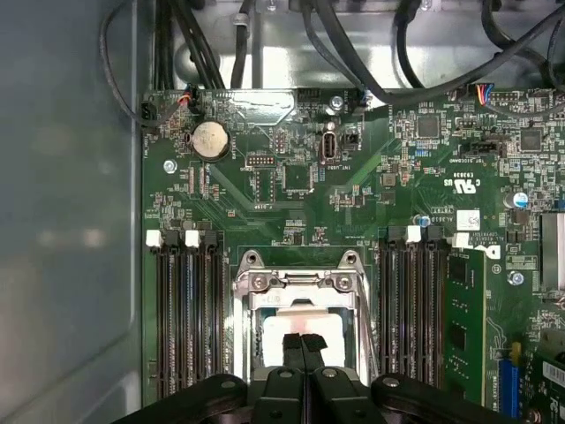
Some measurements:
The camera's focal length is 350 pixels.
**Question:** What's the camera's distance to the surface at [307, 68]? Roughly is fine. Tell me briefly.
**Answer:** Seen from the camera, the surface at [307, 68] lies at a depth of 21 cm.

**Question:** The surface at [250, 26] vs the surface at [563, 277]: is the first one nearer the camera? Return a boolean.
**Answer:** false

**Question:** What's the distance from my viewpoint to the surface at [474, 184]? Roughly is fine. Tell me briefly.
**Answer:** The distance from the camera to the surface at [474, 184] is 20 cm.

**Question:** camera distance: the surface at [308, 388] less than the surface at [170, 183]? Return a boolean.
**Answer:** true

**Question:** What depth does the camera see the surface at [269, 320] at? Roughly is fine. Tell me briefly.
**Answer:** From the lens, the surface at [269, 320] is about 19 cm away.

